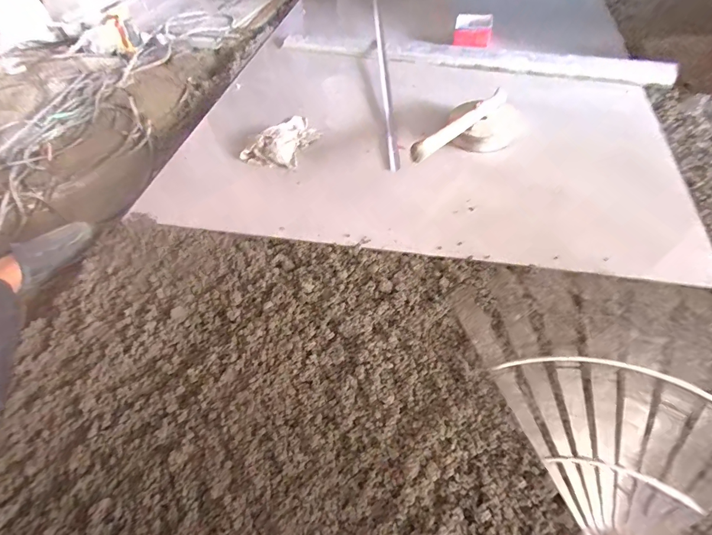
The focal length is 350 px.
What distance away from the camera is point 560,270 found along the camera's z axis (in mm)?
630

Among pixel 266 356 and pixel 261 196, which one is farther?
pixel 261 196

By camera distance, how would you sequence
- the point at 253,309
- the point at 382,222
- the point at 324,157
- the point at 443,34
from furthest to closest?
the point at 443,34 → the point at 324,157 → the point at 382,222 → the point at 253,309

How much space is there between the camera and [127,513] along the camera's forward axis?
18.60 inches

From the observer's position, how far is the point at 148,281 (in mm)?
699

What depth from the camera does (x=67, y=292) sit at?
701 mm

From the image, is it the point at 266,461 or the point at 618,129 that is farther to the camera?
the point at 618,129

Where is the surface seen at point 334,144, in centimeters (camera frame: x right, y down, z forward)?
(-5.7, -32.1, 91.8)

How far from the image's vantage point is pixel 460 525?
16.75 inches

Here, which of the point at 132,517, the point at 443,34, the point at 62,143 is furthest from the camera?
the point at 443,34

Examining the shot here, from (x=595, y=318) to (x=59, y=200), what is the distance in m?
1.35

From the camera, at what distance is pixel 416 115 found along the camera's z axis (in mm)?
953

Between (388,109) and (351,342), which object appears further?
(388,109)

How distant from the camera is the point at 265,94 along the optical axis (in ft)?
3.81

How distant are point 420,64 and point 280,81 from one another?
1.552 feet

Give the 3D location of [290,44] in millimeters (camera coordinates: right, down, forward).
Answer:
(-233, -788, 1241)

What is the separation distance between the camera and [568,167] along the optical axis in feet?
2.43

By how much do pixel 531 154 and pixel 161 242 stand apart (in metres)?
0.83

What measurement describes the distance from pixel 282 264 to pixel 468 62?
856 mm

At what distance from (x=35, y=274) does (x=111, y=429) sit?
0.46 m

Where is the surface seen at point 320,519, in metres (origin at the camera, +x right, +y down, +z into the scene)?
(-0.045, 0.318, 0.442)

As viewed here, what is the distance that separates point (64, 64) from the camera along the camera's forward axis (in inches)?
50.05

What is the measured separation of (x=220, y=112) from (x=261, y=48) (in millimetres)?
422
